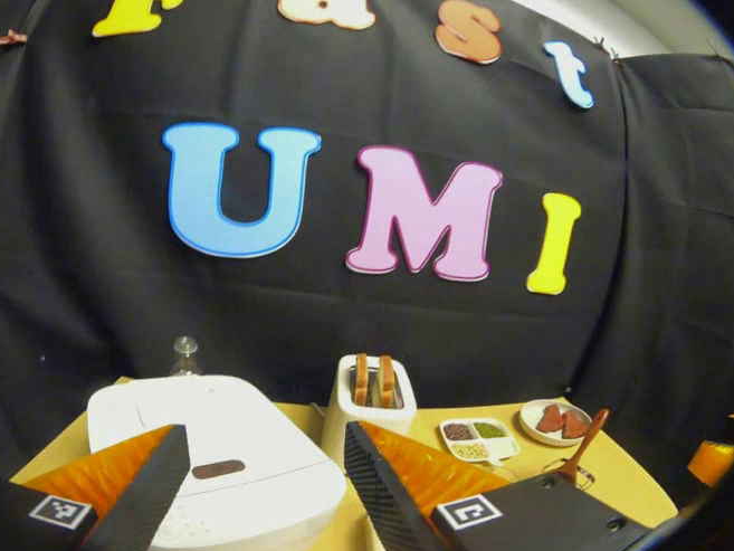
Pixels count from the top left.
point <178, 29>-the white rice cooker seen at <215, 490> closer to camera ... the white rice cooker seen at <215, 490>
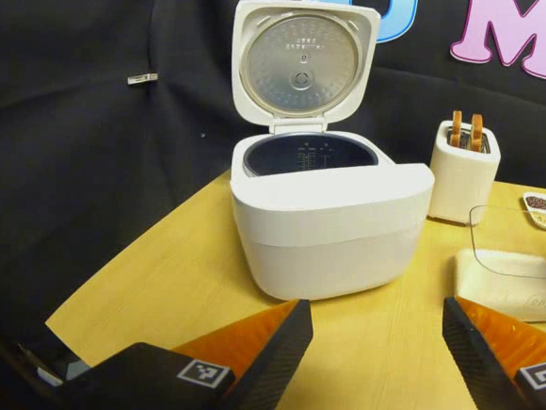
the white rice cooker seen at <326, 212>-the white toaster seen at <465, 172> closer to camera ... the white rice cooker
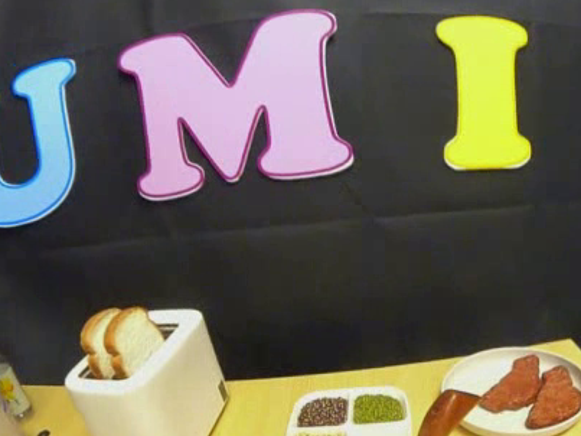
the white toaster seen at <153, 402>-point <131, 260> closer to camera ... the white toaster seen at <153, 402>
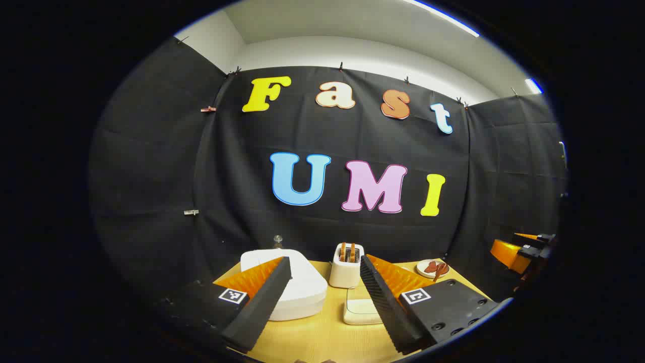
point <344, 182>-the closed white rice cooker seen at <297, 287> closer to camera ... the closed white rice cooker seen at <297, 287>
